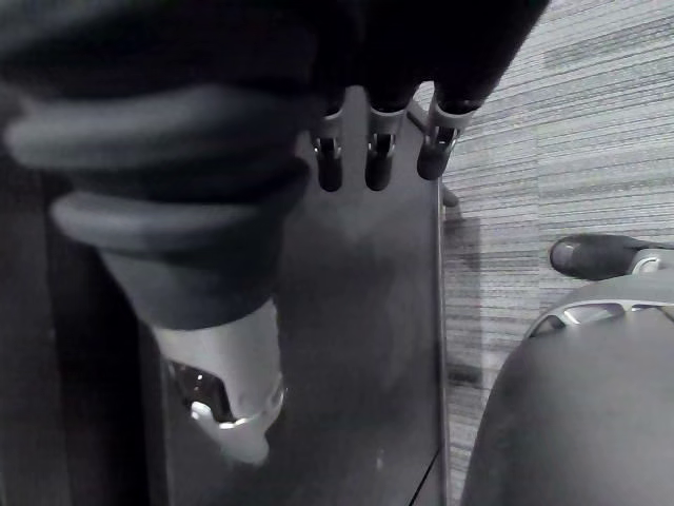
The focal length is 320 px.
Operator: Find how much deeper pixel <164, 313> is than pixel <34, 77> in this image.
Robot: Seen from the camera, pixel <164, 313> lies further off than pixel <34, 77> by about 0.020 m.
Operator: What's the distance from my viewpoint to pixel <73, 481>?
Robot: Relative to the camera, pixel <73, 481> sits at a depth of 0.083 m.
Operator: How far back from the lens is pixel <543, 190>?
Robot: The distance between the lens and pixel <543, 190> is 0.550 m.
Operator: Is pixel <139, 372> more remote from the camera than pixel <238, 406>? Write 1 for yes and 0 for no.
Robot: 1
